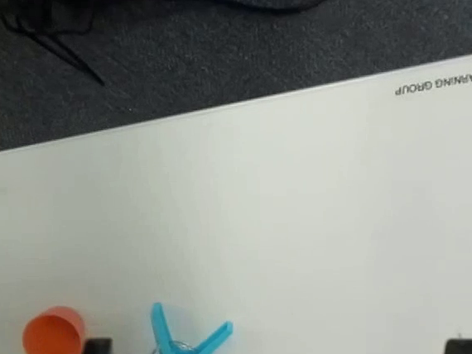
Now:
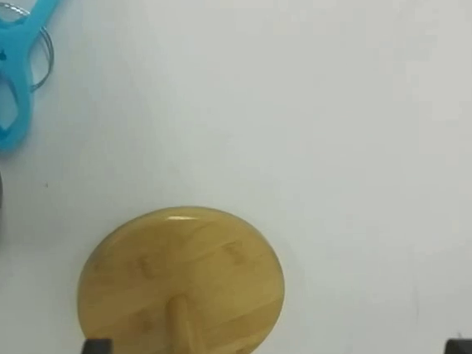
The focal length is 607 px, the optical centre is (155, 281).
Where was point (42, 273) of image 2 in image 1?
out of view
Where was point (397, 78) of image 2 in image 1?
out of view
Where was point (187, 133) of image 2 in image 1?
out of view
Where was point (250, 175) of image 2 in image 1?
out of view
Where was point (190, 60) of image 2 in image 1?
out of view
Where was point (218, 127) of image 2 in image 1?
out of view
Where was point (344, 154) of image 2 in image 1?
out of view
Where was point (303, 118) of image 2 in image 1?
out of view
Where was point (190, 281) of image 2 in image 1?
out of view
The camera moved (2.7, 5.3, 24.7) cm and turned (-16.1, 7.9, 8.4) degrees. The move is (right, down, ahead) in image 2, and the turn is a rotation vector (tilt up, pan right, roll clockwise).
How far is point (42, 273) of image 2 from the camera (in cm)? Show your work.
In image 1: out of view, so can't triangulate
Depth ≈ 46.1 cm
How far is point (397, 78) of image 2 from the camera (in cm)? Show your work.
In image 1: out of view, so can't triangulate
Depth ≈ 39.6 cm
